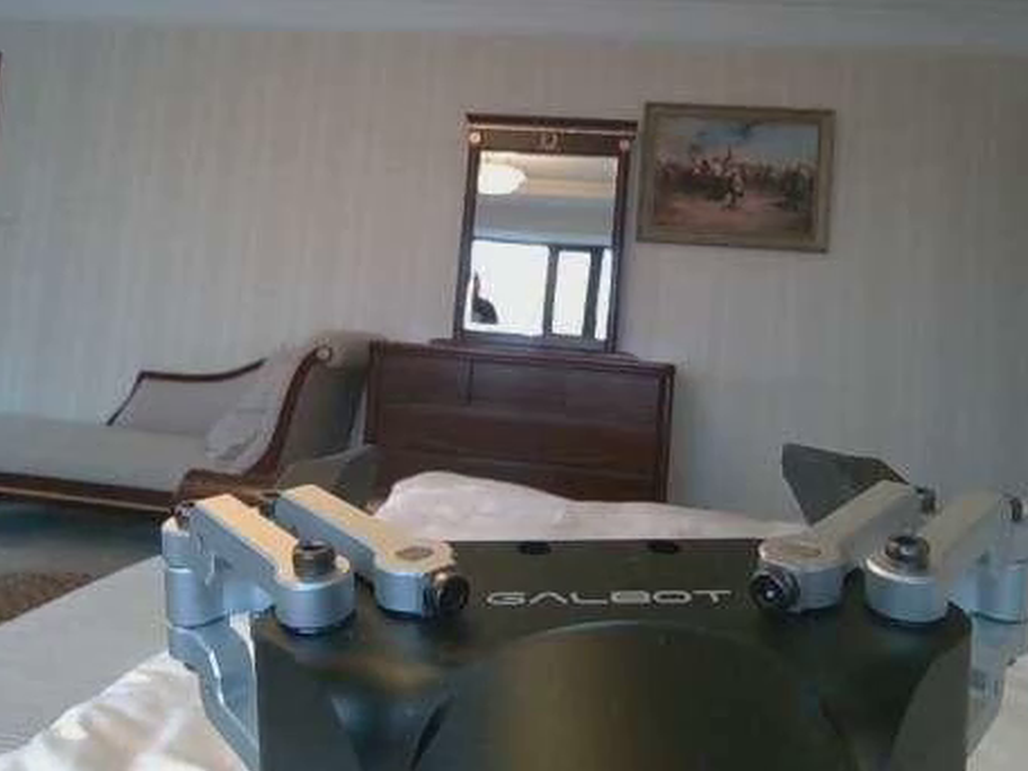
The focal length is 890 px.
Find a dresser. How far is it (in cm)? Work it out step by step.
Position in the image: (542, 418)
Edges: (368, 413), (668, 428)
Size in the image = √((668 - 368)² + (428 - 413)²) = 300 px
Real size ≈ 112.8 cm
Distance from the camera = focal length × real size / size in the image = 890 × 112.8 / 300 = 334.6 cm
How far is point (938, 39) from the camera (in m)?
3.722
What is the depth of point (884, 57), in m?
3.743
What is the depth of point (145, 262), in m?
4.022
